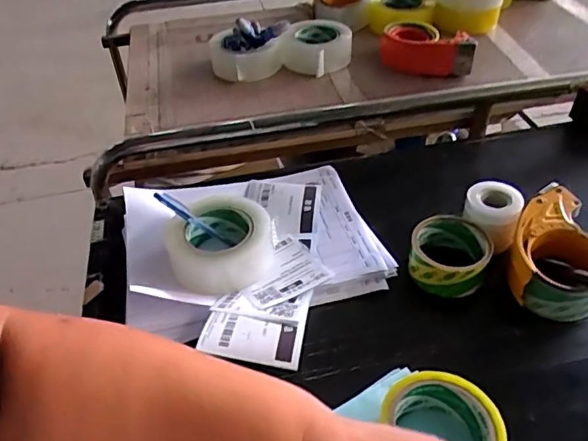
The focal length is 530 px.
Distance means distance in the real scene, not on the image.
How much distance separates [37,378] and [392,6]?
39.11 inches

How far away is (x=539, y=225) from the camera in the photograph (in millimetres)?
580

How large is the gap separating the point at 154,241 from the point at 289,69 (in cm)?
44.2

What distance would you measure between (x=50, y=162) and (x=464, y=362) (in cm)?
202.2

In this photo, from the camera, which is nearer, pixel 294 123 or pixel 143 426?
pixel 143 426

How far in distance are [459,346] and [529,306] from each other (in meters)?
0.098

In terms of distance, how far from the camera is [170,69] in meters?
1.001

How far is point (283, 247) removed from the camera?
0.646m

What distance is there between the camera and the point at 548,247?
1.887ft

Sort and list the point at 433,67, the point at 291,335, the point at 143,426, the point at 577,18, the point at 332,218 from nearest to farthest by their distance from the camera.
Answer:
the point at 143,426, the point at 291,335, the point at 332,218, the point at 433,67, the point at 577,18

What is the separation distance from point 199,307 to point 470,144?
1.644 ft

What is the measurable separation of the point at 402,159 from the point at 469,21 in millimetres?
414

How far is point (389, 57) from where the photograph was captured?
91.3 cm

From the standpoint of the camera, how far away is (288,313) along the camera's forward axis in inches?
21.81

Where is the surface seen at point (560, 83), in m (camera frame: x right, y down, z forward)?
(0.406, -0.208, 0.801)

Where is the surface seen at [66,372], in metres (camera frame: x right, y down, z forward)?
(-0.130, 0.087, 0.300)

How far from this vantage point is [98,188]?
2.468 feet

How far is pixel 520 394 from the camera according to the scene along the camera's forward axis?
0.490 metres

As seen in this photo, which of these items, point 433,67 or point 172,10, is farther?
point 172,10

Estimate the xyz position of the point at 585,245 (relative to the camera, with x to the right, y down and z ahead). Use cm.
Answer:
(31.1, 2.6, 56.0)

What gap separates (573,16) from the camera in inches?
43.05

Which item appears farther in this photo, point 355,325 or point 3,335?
point 355,325

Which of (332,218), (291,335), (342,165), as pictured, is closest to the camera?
(291,335)
